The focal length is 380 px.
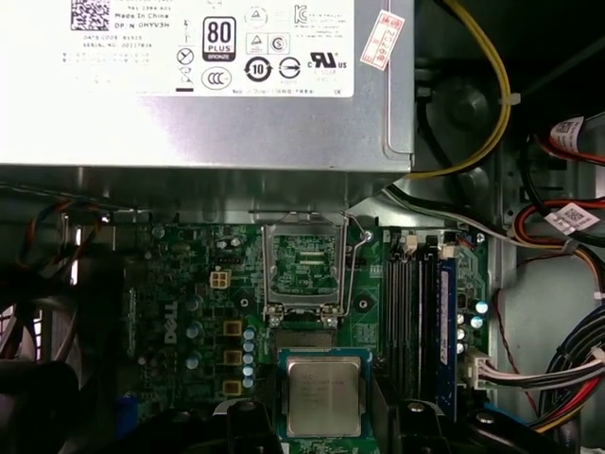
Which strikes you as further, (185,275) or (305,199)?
(185,275)

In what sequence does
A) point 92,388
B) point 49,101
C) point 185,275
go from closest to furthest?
point 49,101 → point 92,388 → point 185,275

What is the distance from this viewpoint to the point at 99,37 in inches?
3.81

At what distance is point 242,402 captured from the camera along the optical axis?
4.34 inches

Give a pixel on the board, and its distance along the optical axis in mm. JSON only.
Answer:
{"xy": [181, 313], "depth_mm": 235}

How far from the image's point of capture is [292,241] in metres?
0.24

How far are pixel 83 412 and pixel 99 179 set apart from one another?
0.12 metres

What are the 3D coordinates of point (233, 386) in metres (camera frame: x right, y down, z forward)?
(-0.043, 0.095, 0.230)

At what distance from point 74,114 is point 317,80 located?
6.4cm

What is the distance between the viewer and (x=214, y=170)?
0.331ft

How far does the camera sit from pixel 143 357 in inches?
9.20

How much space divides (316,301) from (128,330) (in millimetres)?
120

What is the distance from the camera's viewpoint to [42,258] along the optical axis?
166 mm

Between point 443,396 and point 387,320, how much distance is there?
0.174ft

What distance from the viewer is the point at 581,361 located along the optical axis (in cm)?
18.6

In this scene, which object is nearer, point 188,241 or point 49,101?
point 49,101

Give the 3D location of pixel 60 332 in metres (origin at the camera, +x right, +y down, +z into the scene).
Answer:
(-0.105, 0.043, 0.160)

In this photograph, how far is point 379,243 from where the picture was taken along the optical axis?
0.781 feet
